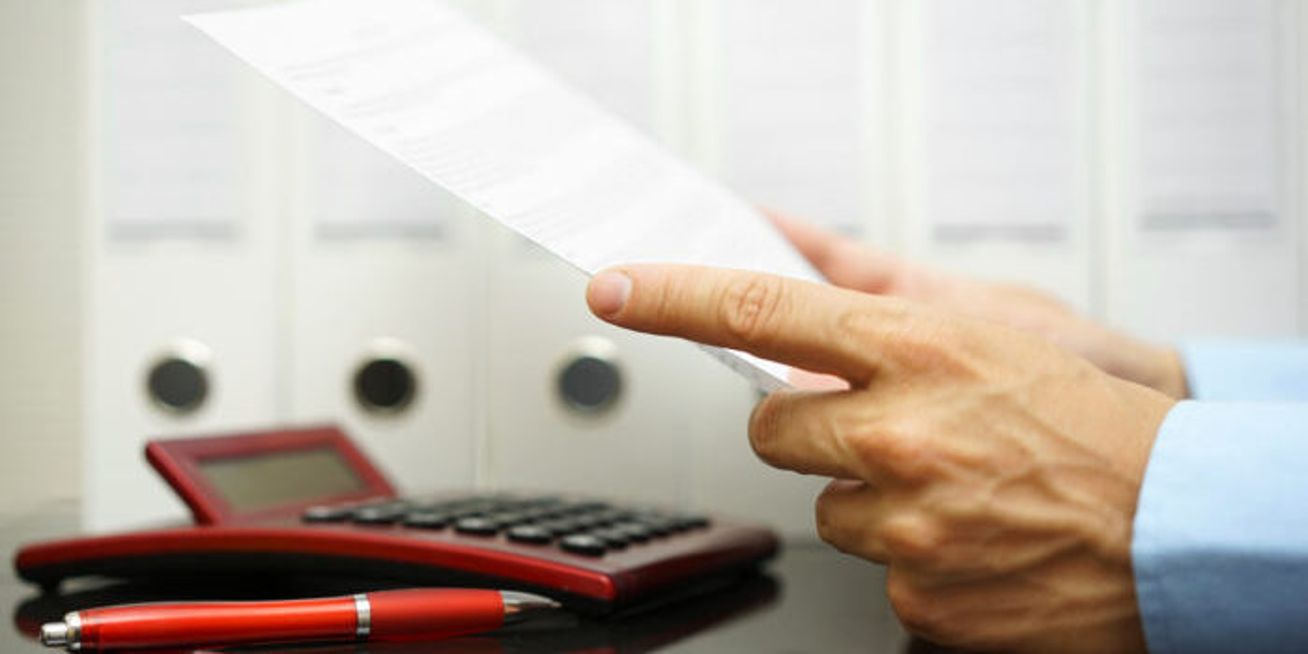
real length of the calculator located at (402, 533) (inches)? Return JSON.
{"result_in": 7.2}
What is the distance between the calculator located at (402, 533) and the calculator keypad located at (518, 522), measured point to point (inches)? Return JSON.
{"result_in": 1.1}
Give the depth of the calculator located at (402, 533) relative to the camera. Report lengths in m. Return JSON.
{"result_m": 0.405}
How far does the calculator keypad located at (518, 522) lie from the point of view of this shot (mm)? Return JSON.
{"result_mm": 413}
